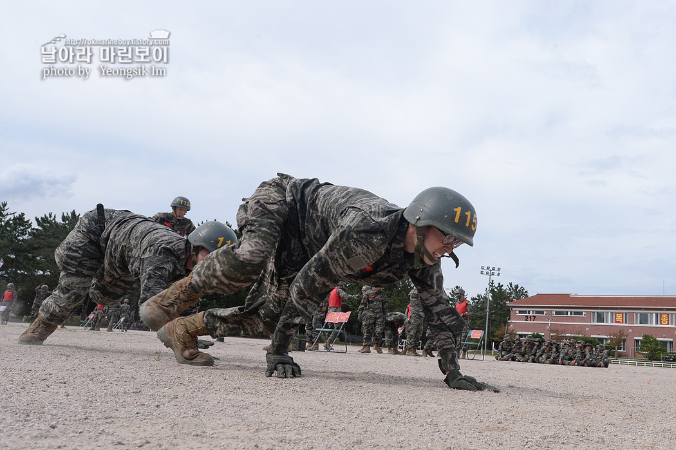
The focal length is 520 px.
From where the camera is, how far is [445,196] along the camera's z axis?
409cm

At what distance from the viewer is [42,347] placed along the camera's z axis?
6250mm

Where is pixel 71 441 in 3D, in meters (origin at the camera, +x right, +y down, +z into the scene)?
(-1.04, 0.84, 2.02)

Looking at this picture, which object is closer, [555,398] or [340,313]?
[555,398]

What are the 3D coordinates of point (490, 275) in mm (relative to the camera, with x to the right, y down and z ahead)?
(14715, 4853, 50156)

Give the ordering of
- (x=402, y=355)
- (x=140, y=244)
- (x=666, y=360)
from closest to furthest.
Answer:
1. (x=140, y=244)
2. (x=402, y=355)
3. (x=666, y=360)

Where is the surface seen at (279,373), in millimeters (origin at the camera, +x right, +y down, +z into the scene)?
(-473, 1203, 4215)

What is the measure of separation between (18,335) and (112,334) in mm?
5102

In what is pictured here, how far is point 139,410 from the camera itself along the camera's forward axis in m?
2.61

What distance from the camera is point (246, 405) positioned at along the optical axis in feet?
9.54

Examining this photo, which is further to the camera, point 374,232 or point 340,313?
point 340,313

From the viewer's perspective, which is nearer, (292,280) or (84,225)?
(292,280)

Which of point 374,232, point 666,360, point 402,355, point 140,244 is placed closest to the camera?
point 374,232

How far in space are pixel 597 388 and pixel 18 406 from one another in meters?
5.72

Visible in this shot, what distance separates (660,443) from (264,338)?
78.6 feet

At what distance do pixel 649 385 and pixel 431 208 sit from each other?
5526 millimetres

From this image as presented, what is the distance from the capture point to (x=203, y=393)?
3.20 m

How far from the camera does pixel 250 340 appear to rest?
21188mm

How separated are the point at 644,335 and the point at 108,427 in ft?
186

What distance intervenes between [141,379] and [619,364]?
2894 cm

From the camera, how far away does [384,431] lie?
2516 millimetres

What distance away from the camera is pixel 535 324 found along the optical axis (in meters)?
65.9

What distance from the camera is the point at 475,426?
109 inches
